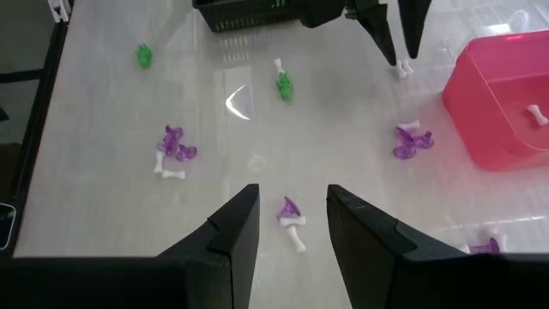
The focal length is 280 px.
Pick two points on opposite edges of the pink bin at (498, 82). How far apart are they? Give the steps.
True span ≈ 13.3 cm
Edges: (495, 37), (495, 170)
Apparent span = 170 - 37 = 133 px
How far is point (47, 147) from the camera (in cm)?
32.1
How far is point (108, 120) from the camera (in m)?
0.334
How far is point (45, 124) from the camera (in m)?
0.336
